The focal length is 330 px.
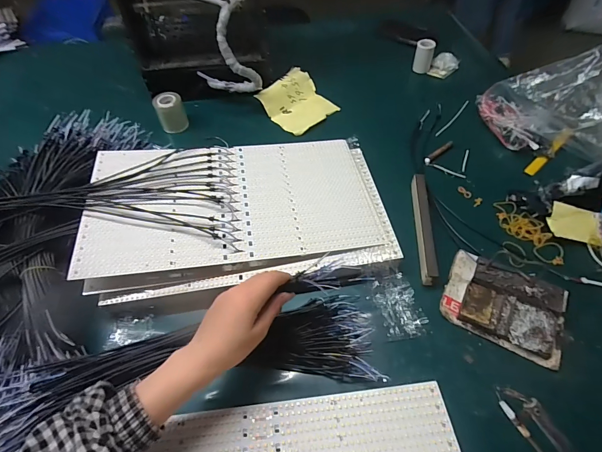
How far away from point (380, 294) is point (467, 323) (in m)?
0.12

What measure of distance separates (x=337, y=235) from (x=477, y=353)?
0.774 feet

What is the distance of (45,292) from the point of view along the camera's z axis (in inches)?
16.53

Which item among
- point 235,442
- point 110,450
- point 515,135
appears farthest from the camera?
point 515,135

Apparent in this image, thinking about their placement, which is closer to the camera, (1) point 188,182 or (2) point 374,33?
(1) point 188,182

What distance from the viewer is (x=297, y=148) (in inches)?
23.22

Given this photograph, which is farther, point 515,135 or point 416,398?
point 515,135

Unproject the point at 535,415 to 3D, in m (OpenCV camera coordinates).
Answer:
(0.204, 0.164, 0.293)

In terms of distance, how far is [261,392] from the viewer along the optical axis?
0.42 metres

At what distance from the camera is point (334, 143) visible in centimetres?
59.9

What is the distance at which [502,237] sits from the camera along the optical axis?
526mm

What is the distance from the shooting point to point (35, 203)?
0.46 meters

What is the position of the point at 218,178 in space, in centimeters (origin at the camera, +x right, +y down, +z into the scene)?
(-13.1, -7.6, 53.0)

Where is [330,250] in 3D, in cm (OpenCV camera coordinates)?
(4.2, 3.4, 47.8)

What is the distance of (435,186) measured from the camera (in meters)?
0.60

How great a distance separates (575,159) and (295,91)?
21.71 inches

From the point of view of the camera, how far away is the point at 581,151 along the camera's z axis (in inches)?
23.69

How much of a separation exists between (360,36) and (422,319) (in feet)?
2.59

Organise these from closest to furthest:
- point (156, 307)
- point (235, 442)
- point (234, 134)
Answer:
point (235, 442)
point (156, 307)
point (234, 134)

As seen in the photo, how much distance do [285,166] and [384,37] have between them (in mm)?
570

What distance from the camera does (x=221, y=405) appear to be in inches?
16.00

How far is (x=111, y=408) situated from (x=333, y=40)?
95.4 centimetres
